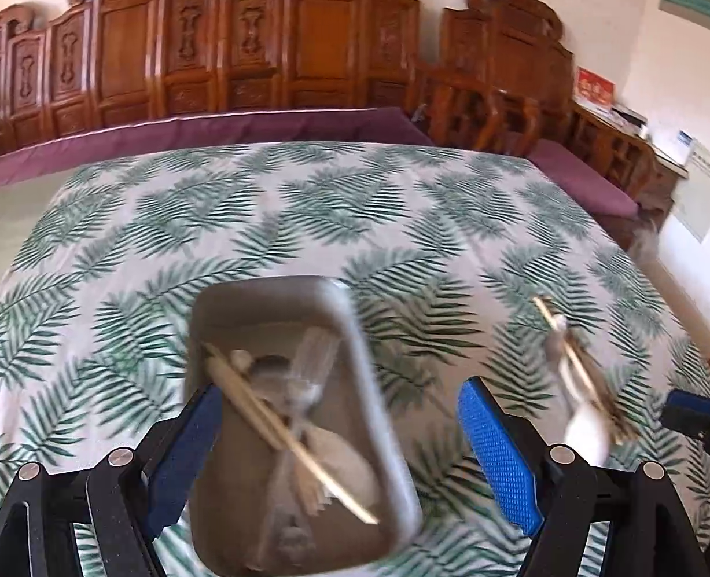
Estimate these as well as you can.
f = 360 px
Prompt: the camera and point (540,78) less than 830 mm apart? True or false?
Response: False

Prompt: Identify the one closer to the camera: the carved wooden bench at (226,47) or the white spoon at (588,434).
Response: The white spoon

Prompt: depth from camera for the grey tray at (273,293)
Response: Approximately 282 mm

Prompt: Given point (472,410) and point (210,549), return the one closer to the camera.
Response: Point (472,410)

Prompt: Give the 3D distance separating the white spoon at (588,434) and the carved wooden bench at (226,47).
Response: Approximately 1335 mm

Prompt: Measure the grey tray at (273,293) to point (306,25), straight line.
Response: Approximately 1144 mm

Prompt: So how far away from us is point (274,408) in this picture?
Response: Approximately 240 mm

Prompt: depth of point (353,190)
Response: Approximately 501 mm

